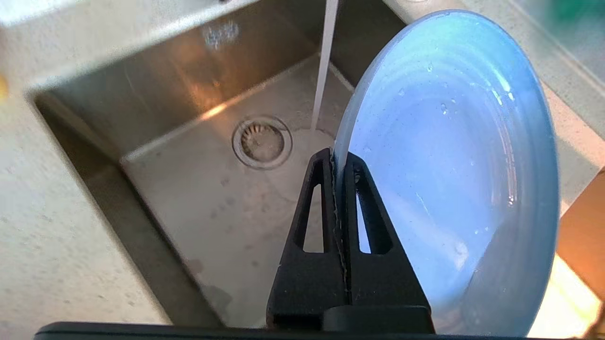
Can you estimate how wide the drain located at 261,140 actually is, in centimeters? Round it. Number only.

12

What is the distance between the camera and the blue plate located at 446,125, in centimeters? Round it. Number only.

22

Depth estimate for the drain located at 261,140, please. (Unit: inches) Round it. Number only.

24

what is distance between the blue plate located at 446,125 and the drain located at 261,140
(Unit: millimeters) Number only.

434

